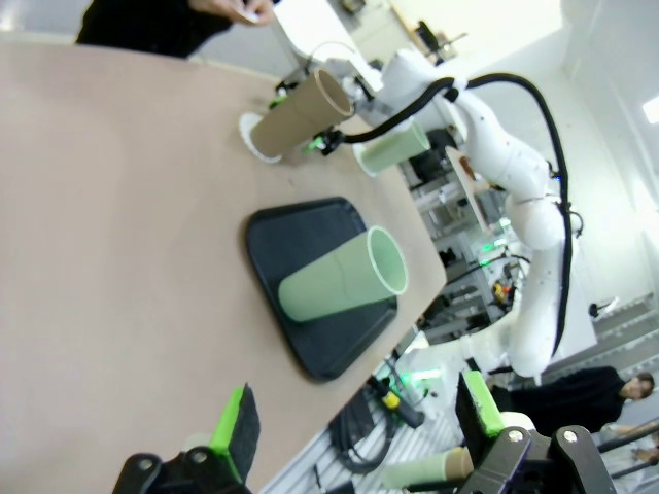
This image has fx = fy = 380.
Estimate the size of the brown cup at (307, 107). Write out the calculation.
Physical span ≈ 16.8 cm
Edge pixels: (251, 139), (342, 88)
Apparent span = √((342 - 251)² + (139 - 88)²) = 104 px
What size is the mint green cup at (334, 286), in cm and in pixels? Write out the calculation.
Physical span ≈ 17.2 cm
Edge pixels: (285, 311), (401, 253)
Apparent span = √((401 - 285)² + (311 - 253)²) = 130 px
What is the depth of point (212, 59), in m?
2.225
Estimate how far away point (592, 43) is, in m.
2.524
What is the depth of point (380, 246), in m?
0.480
